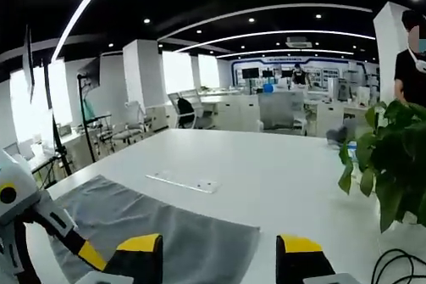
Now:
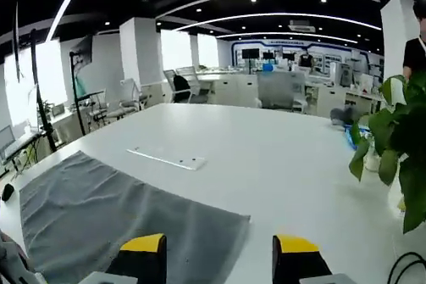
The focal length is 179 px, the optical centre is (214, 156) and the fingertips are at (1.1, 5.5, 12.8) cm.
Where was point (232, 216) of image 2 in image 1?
[244, 228]
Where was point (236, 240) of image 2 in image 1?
[248, 249]
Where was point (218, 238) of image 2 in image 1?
[233, 248]
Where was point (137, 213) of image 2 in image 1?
[167, 231]
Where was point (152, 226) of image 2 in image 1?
[181, 242]
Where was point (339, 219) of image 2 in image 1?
[331, 226]
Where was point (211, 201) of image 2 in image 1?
[227, 218]
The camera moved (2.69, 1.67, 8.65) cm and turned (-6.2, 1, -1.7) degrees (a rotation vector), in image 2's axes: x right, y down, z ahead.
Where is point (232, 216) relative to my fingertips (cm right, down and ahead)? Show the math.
In image 1: (244, 228)
Lens distortion: small
With the camera's turn undone = (244, 228) rotated by (6.2, -1, 1.7) degrees = (238, 207)
Parallax in y = 207 − 216 = -9 px, too small to triangulate
Estimated depth ≈ 29.2 cm
Right of the camera ≈ 3.0 cm
Down from the camera ≈ 10.2 cm
From the fingertips = (right, down, depth) − fingertips = (3.0, 10.2, 29.2) − (1.1, 5.5, 12.8) = (1.9, 4.7, 16.4) cm
Between the fingers? no
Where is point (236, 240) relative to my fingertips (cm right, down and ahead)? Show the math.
In image 1: (248, 249)
Lens distortion: too large to triangulate
Estimated depth ≈ 24.8 cm
Right of the camera ≈ 3.2 cm
Down from the camera ≈ 12.6 cm
From the fingertips = (right, down, depth) − fingertips = (3.2, 12.6, 24.8) − (1.1, 5.5, 12.8) = (2.1, 7.1, 12.0) cm
Between the fingers? no
